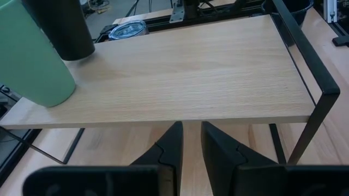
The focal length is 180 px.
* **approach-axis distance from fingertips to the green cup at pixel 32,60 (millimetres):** 108
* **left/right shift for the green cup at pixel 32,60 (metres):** 0.176 to the left
